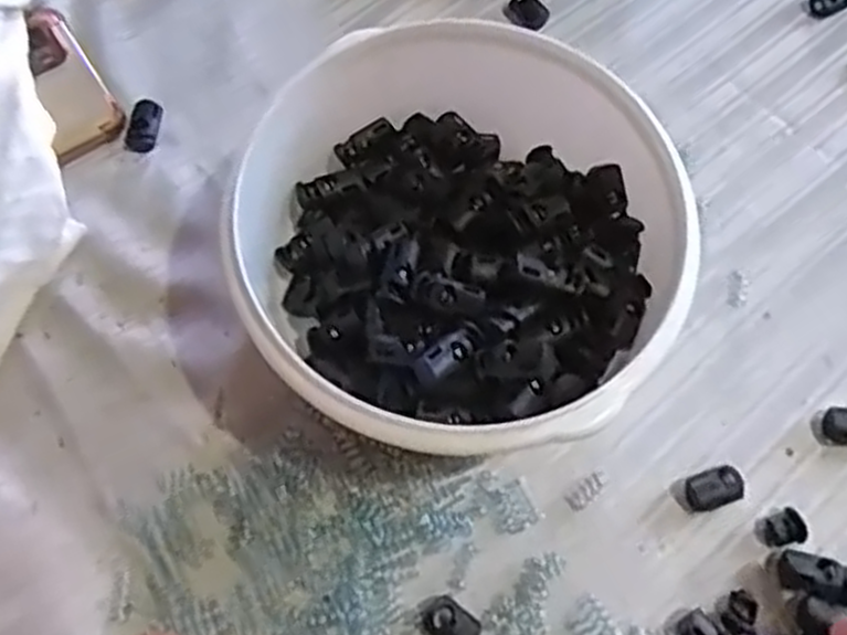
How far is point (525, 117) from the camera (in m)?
0.303
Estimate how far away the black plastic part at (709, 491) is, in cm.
33.1
